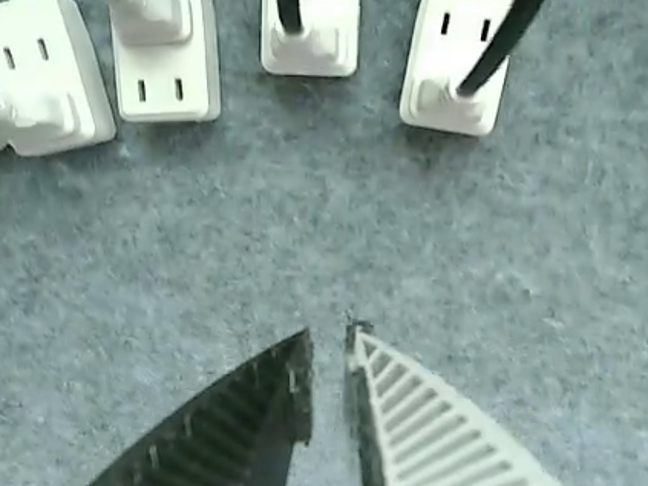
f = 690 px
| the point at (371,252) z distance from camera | 24.1 centimetres |
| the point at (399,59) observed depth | 22.7 centimetres |
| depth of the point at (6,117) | 19.6 centimetres |
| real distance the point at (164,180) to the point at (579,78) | 14.3 centimetres |
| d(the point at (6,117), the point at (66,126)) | 2.2 centimetres |
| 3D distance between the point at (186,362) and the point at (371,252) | 8.2 centimetres |
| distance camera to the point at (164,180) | 24.4 centimetres |
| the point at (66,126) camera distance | 21.7 centimetres |
